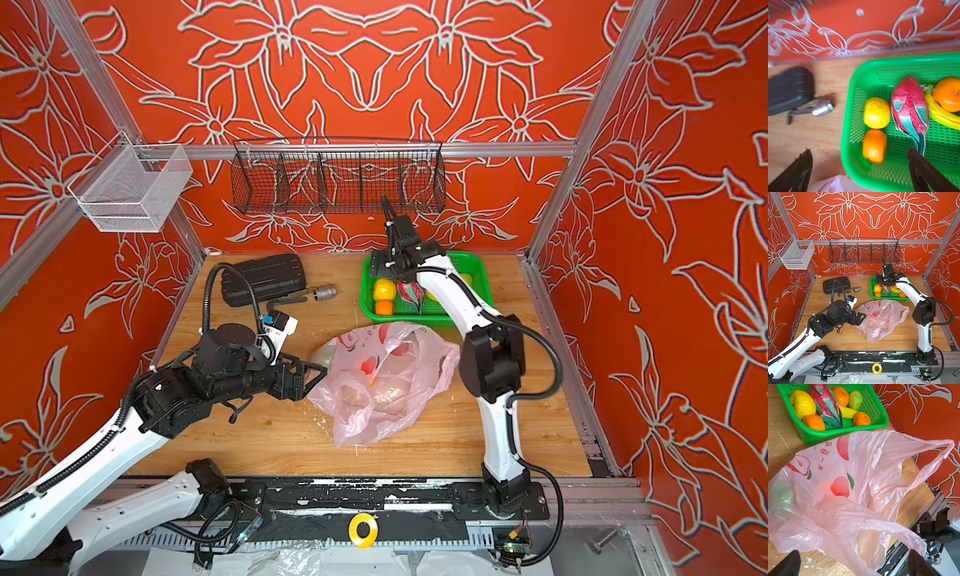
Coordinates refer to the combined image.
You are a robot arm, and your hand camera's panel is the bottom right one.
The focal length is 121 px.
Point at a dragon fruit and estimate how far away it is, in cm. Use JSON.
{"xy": [825, 404], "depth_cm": 39.1}
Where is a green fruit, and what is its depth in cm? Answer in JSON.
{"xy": [780, 497], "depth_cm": 24.3}
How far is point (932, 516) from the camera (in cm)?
55.8
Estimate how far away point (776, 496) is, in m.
0.24
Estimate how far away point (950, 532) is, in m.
0.38
